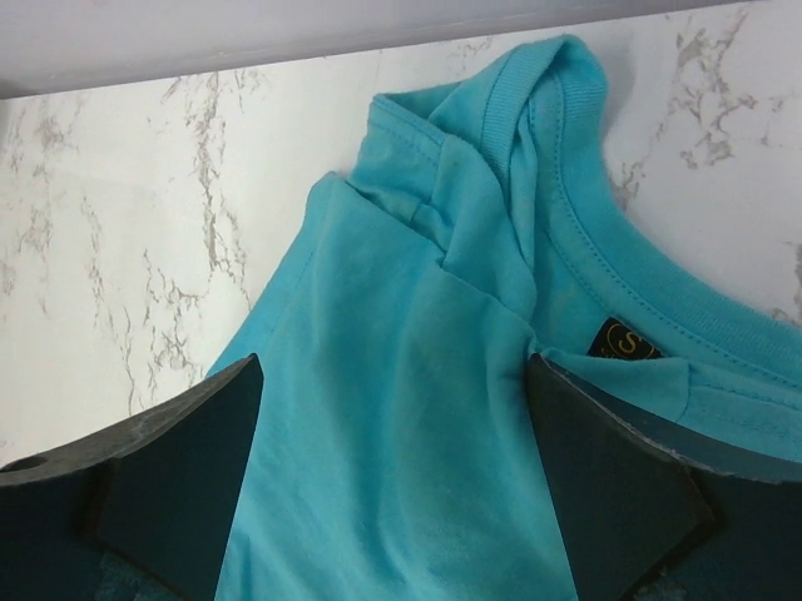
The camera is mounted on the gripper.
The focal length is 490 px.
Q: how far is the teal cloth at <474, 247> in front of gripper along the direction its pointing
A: Roughly 32 millimetres.
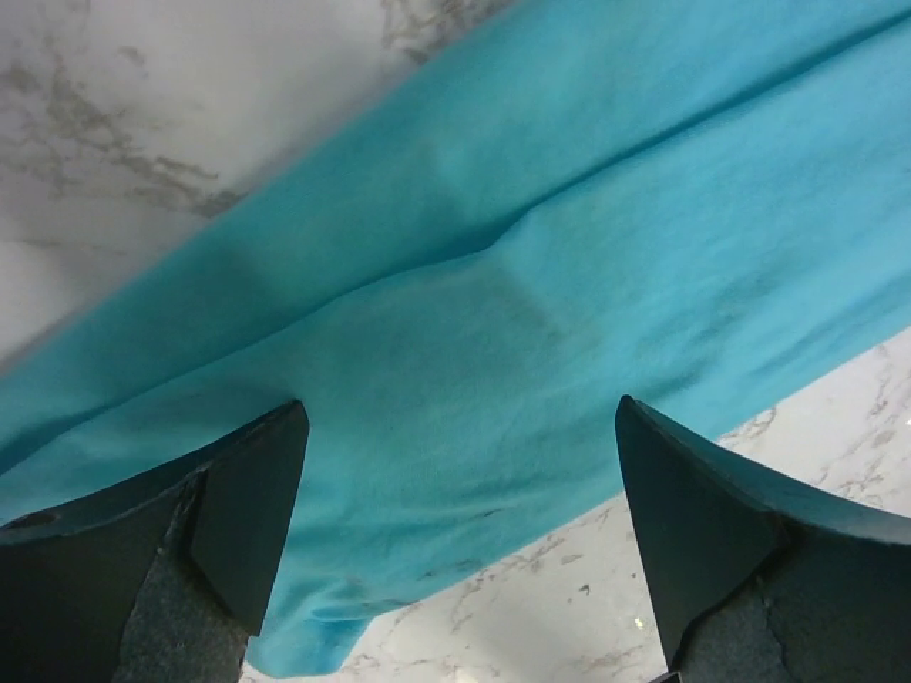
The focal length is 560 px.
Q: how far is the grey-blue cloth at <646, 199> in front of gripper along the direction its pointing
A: Roughly 37 millimetres.
